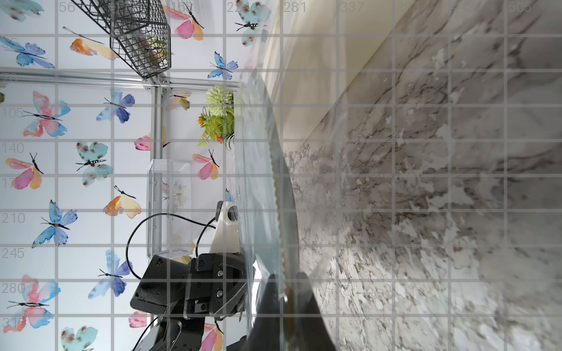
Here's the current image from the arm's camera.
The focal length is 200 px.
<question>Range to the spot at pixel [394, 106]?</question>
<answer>Roughly 155 millimetres from the viewpoint.</answer>
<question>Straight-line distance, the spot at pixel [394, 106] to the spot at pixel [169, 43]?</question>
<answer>I'd say 548 millimetres.</answer>
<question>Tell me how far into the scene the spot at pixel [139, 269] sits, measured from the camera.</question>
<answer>Its depth is about 669 millimetres.</answer>
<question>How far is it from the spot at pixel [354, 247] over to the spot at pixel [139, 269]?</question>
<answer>758 millimetres or so.</answer>
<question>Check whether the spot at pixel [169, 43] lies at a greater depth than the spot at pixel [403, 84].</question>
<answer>Yes</answer>
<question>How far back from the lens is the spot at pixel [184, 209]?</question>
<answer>The depth is 693 millimetres.</answer>
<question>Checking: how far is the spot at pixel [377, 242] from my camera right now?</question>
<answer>Somewhere near 180 millimetres.</answer>
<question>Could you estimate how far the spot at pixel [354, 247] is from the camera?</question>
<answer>Approximately 218 millimetres.</answer>
